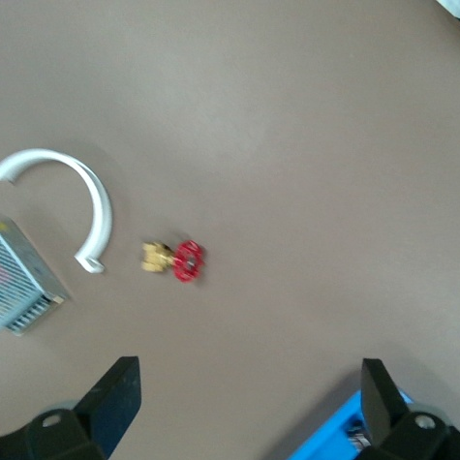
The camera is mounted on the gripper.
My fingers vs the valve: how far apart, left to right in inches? Left 3.8 inches.
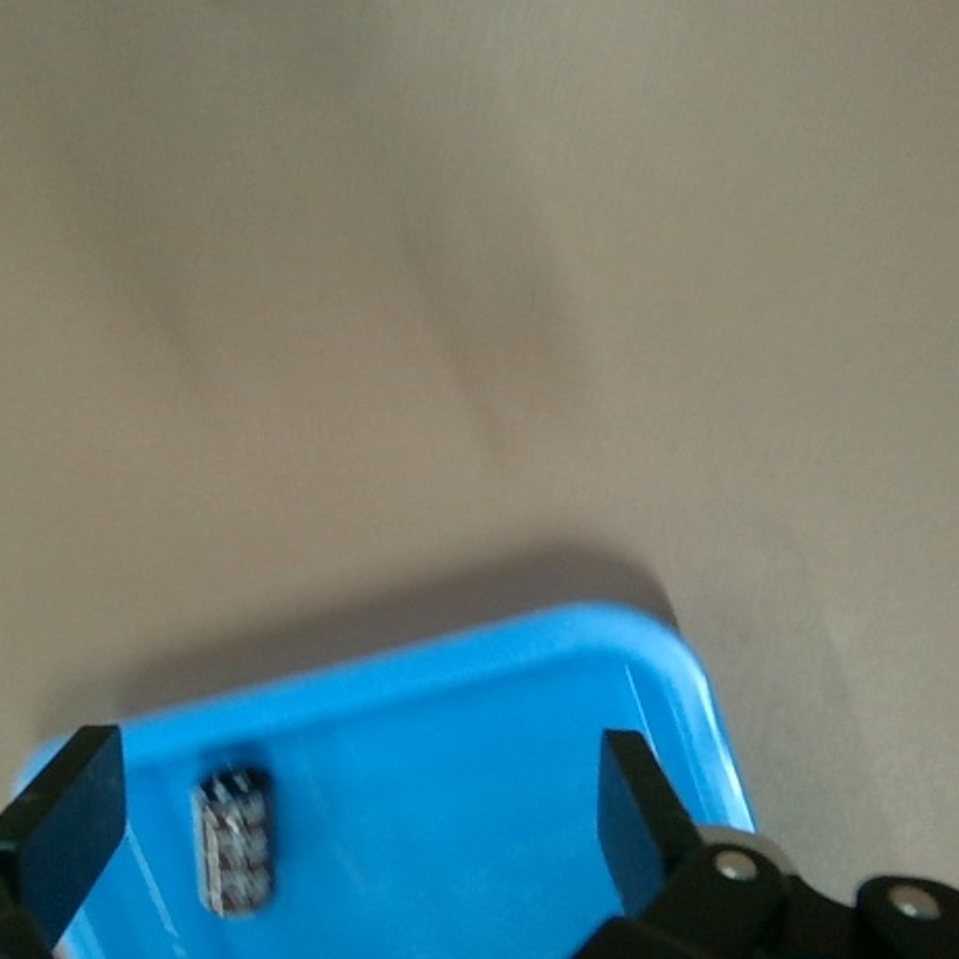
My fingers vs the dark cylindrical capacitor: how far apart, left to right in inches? Left 2.2 inches.
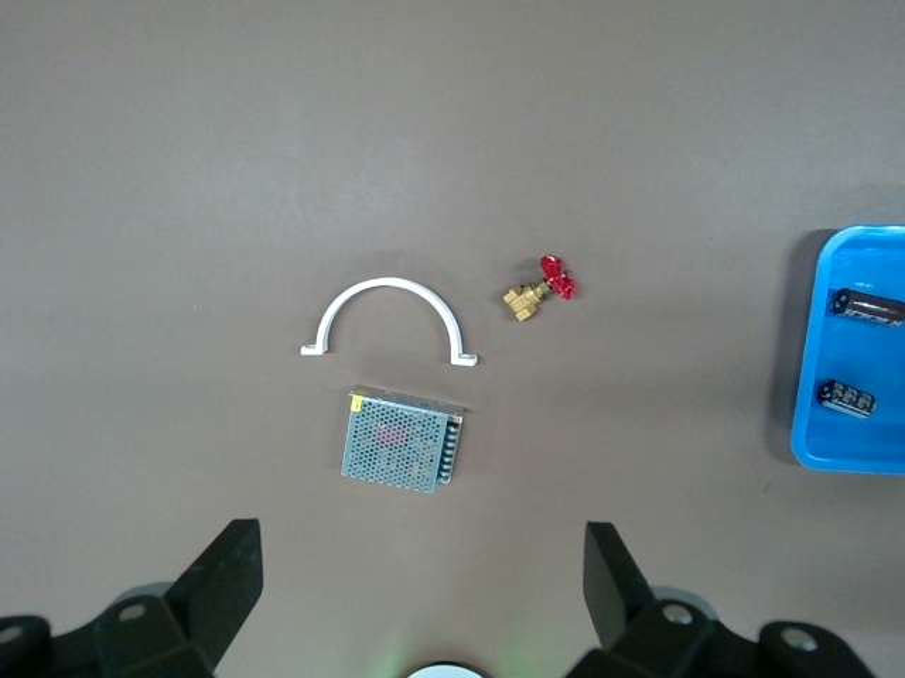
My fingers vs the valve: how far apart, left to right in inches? Right 3.2 inches.
